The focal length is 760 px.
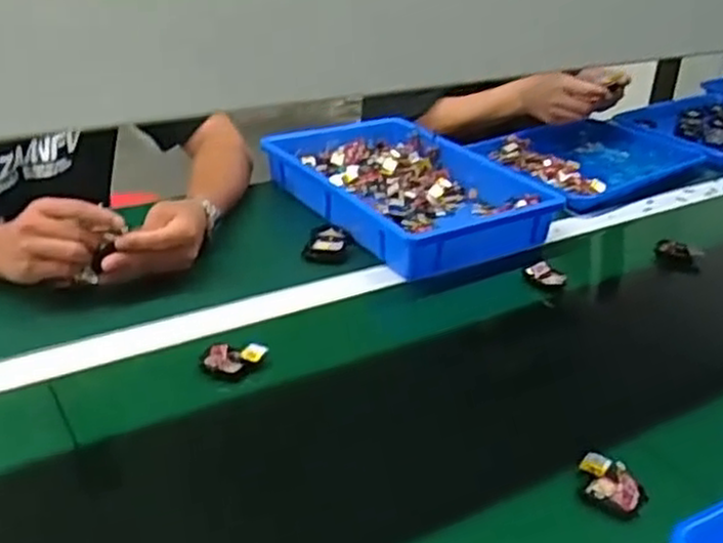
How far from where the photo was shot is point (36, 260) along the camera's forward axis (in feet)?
2.420

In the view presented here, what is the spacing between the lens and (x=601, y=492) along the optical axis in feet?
1.945

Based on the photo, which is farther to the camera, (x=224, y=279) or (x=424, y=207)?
(x=424, y=207)

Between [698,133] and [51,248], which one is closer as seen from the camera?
[51,248]

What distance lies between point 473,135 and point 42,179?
0.675 m

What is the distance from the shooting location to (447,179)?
1.075m

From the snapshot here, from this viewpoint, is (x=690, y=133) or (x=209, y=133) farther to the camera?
(x=690, y=133)

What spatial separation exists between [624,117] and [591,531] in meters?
1.002

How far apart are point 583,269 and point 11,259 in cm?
240.7

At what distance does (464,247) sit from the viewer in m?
0.870

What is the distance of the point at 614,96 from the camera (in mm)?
1218

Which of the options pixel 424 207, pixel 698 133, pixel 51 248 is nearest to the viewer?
pixel 51 248

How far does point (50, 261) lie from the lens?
738 mm

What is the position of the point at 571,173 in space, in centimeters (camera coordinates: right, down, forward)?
(30.5, -14.2, 110.2)

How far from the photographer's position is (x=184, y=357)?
0.702 m

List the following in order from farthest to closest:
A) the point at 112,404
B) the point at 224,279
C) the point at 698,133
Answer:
the point at 698,133
the point at 224,279
the point at 112,404

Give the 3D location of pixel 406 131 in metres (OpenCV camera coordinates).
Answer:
(0.066, -0.209, 1.135)

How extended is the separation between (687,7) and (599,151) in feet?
2.781

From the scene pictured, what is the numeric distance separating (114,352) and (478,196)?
0.564 meters

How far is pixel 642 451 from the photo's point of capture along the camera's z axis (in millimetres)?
630

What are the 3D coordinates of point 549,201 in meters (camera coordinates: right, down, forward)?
(0.233, -0.087, 0.944)

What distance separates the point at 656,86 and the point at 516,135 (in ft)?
4.017

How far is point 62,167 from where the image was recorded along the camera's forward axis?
1.031m
